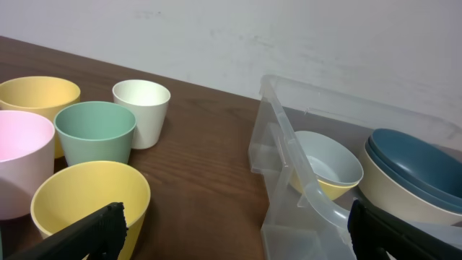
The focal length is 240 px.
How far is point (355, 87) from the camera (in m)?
0.59
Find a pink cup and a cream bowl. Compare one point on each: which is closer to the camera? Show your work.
Pink cup: at (22, 159), depth: about 18.6 cm
Cream bowl: at (393, 191), depth: about 31.5 cm
Depths: 18.6 < 31.5
Closer to the camera: pink cup
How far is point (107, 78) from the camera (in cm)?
50.3
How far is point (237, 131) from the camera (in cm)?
46.2
